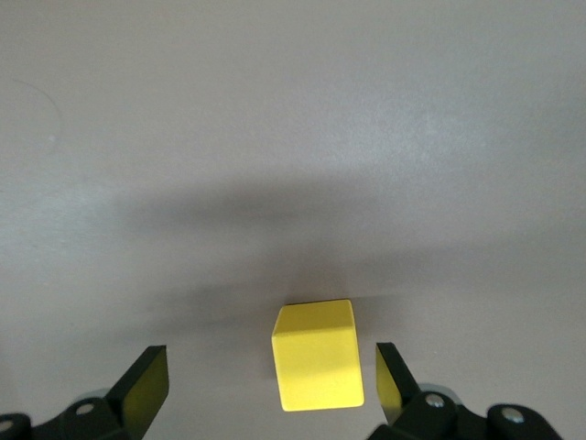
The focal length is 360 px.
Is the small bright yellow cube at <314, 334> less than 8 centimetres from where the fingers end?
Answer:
yep
